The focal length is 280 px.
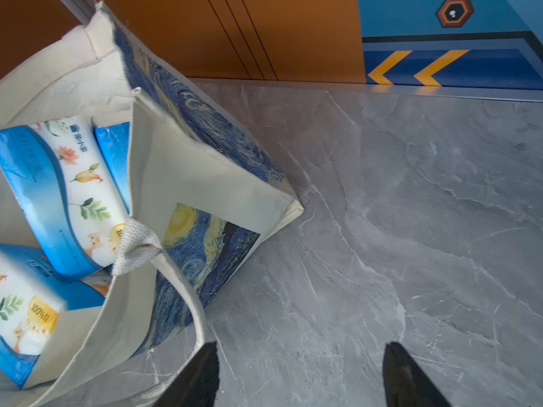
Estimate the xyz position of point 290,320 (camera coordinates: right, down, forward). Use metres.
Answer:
(0.028, 0.150, 0.381)

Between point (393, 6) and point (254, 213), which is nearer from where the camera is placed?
point (254, 213)

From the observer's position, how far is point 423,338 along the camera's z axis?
31.0cm

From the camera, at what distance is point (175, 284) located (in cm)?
25.6

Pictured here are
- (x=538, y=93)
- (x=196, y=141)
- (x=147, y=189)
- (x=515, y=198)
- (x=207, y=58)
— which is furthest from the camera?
(x=207, y=58)

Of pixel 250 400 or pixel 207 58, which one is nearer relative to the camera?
pixel 250 400

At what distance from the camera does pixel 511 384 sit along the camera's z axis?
264mm

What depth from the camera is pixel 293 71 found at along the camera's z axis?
58.7cm

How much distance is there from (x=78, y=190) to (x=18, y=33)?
0.559 meters

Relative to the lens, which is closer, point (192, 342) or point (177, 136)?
point (177, 136)

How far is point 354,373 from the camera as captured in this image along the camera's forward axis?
0.325 metres

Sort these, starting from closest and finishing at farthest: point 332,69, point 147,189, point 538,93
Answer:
point 147,189, point 538,93, point 332,69

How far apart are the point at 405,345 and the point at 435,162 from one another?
24.5 cm

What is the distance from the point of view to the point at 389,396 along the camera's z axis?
0.280 ft

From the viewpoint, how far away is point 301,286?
39.4 centimetres

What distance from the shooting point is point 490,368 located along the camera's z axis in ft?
0.902

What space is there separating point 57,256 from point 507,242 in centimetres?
48.4

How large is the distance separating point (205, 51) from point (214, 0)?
0.137 m

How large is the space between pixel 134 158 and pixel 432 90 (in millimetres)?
467

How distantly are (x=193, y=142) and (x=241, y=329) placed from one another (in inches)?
10.44

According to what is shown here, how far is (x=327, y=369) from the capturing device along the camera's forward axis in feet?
1.109

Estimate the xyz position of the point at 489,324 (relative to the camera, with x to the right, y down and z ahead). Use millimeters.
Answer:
(248, 128, 290)

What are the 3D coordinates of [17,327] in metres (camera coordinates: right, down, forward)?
(-0.203, 0.093, 0.249)
